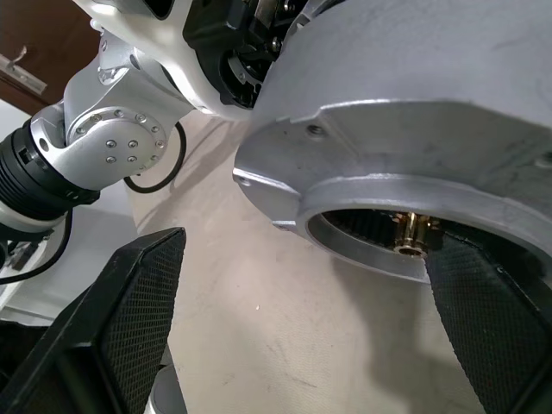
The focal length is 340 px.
In this photo, of the point at column 216, row 315 and the point at column 314, row 294, the more distant one is the point at column 216, row 315.
The real-world distance between the point at column 207, row 134 and the point at column 314, row 294 is approximately 21 centimeters.
From where the picture was taken, the point at column 370, row 333 is about 14 centimeters away.
Of the point at column 492, row 206 and the point at column 28, row 159, the lower depth value goes to the point at column 492, row 206.
Relative to the point at column 254, row 268, the point at column 207, row 134 is further back by 12 centimeters.
